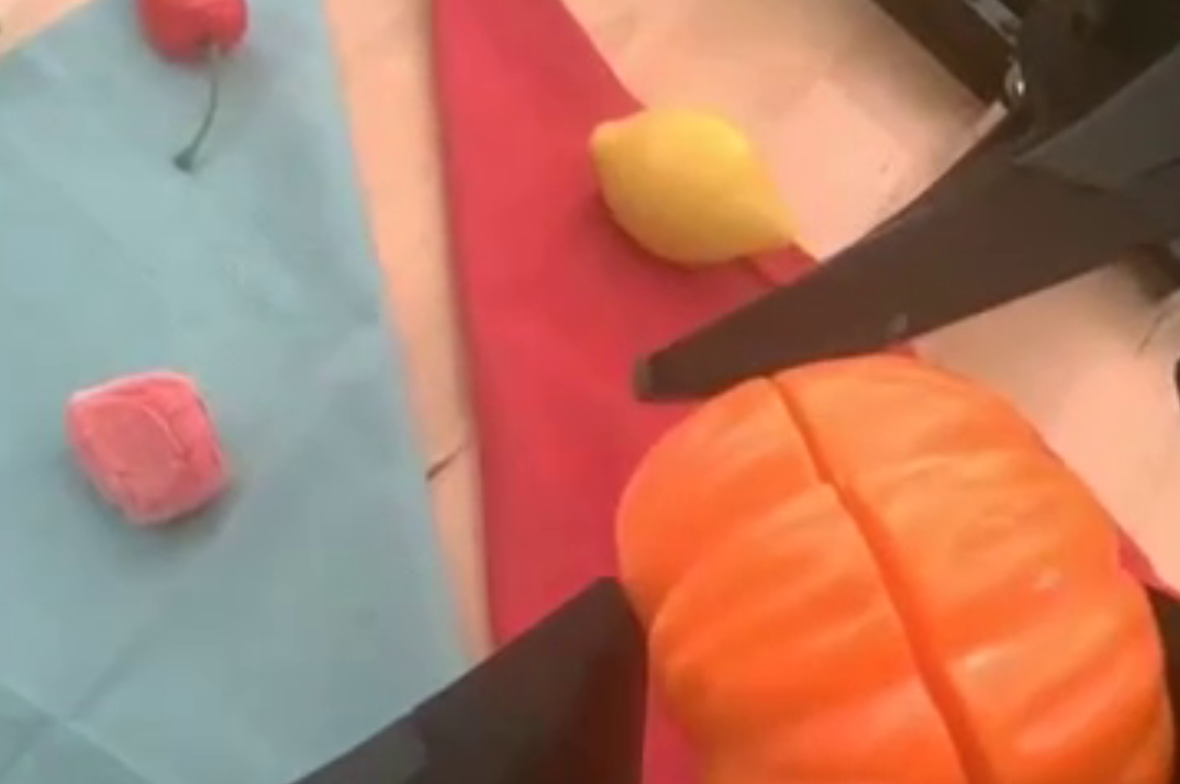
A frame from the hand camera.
For the yellow lemon located at (693,199), the width is 45 mm.
The range from the camera to the yellow lemon located at (693,199) is 298 mm.
From where the picture was taken, the red cloth located at (568,298) is about 296 mm away.
